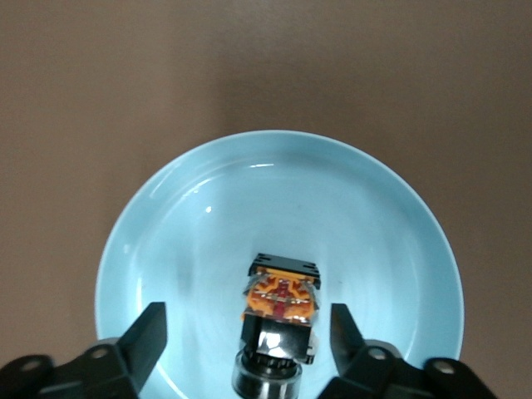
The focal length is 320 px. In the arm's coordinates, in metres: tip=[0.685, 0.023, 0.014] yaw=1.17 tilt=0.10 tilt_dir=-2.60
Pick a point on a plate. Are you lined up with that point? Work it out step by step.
Plate: at (291, 194)
Going straight down, the gripper lands at: (248, 324)
Gap right in the image ≈ 0.023 m
Gap up in the image ≈ 0.065 m
Image right, in the arm's axes = (cos(yaw), sin(yaw)) = (cos(1.17), sin(1.17)) = (0.390, 0.921)
Image up, in the arm's axes = (-sin(yaw), cos(yaw)) = (-0.921, 0.390)
Move = gap right · image right + gap up · image up = 0.023 · (0.390, 0.921) + 0.065 · (-0.921, 0.390) = (-0.051, 0.047) m
Goal = tip + move = (0.685, 0.023) + (-0.051, 0.047) = (0.634, 0.070) m
Distance to move = √((-0.051)² + 0.047²) = 0.069 m
Lined up (within 0.02 m)? 0.069 ≥ 0.02, so no
